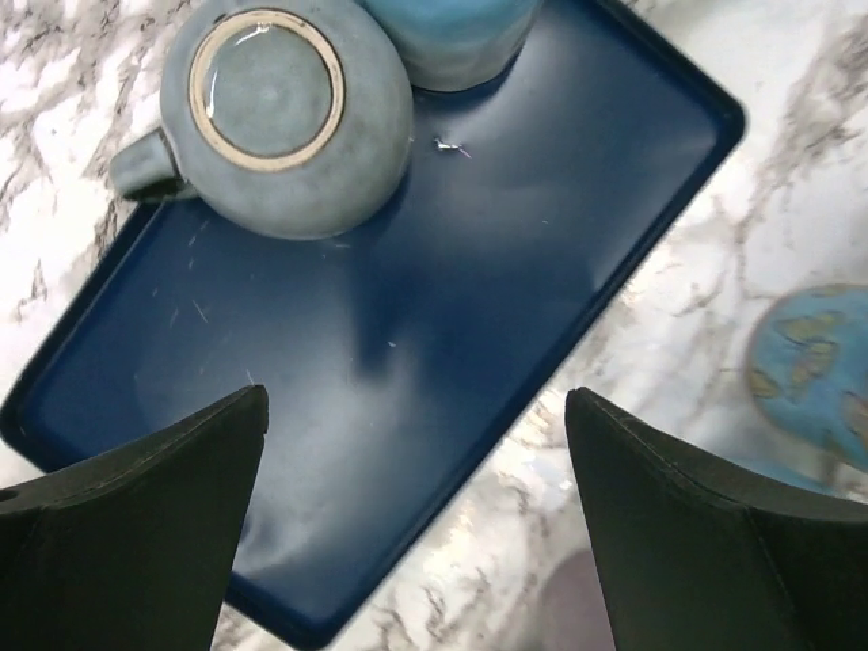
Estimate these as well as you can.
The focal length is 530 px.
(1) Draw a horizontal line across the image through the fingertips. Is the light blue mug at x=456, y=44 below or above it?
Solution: Above.
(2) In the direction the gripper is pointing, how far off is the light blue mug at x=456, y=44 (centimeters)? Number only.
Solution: 13.7
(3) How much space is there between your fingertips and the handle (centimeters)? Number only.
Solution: 14.3
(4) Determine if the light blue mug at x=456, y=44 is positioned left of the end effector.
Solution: Nope.
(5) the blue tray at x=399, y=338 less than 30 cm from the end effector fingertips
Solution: Yep.
